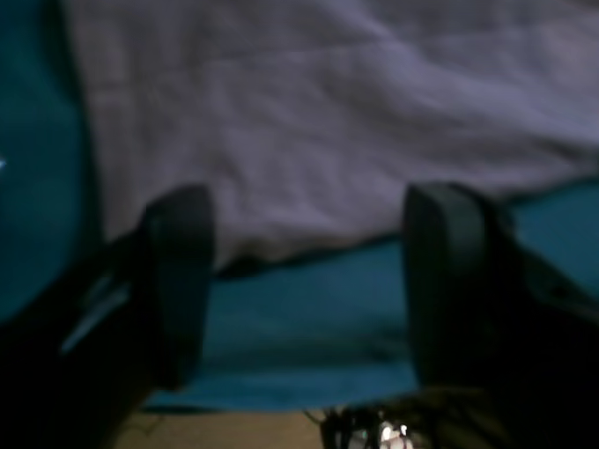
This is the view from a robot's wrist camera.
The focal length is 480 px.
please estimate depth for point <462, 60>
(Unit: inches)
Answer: Point <462, 60> sits about 8.5 in away.
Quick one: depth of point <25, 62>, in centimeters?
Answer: It's roughly 21.0 cm from the lens.
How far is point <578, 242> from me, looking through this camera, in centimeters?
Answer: Estimated at 19.8 cm.
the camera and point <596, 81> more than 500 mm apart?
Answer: No
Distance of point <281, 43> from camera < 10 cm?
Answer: No
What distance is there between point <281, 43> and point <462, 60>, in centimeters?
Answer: The distance is about 8.0 cm.
